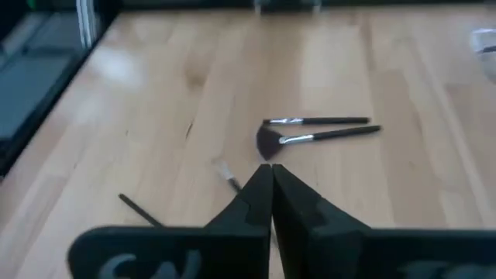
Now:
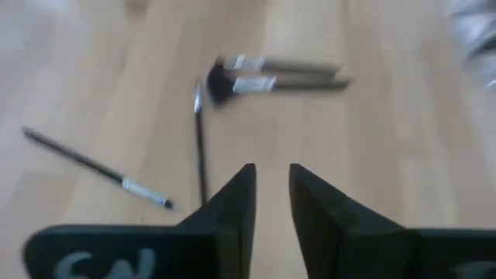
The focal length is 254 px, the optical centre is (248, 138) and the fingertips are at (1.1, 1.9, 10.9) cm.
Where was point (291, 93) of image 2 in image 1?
[331, 141]
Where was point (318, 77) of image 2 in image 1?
[352, 126]
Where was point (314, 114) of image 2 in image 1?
[352, 159]
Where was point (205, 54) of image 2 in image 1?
[254, 117]
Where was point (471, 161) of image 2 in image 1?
out of view
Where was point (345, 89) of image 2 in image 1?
[378, 135]
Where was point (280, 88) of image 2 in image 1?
[320, 139]
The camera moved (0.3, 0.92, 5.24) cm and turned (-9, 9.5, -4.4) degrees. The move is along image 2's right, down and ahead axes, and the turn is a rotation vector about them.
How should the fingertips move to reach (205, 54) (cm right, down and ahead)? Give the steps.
Match in image 1: (254, 117)
Lens distortion: small
Corrected for the turn = (254, 117) rotated by (9, -9.5, 4.4) degrees = (214, 74)
Parallax in y = 74 - 54 = 20 px
Pixels from centre = 74 - 138 = -64 px
Depth = (focal length × move down - pixels from centre × move ahead) / parallax = (254 × 0.92 - (-64) × 5.24) / 20 = (233.68 - (-335.36)) / 20 = 569.04 / 20 = 28.5 cm
Right of the camera = (x - centre x) × depth / focal length = (205 - 248) × 28.5 / 254 = -4.8 cm
Down from the camera = (y - centre y) × depth / focal length = (54 - 138) × 28.5 / 254 = -9.4 cm
Offset = (right, down, depth) - fingertips = (-4.8, -9.4, 28.5) - (1.1, 1.9, 10.9) = (-5.9, -11.3, 17.6) cm
Between the fingers? no
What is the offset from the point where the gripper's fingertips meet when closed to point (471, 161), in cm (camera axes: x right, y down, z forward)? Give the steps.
Match in image 1: out of view, so can't triangulate
Estimated depth ≈ 25.0 cm
Right of the camera ≈ 22.3 cm
Down from the camera ≈ 2.3 cm
Offset = (right, down, depth) - fingertips = (22.3, 2.3, 25.0) - (1.1, 1.9, 10.9) = (21.2, 0.4, 14.1) cm
Between the fingers? no
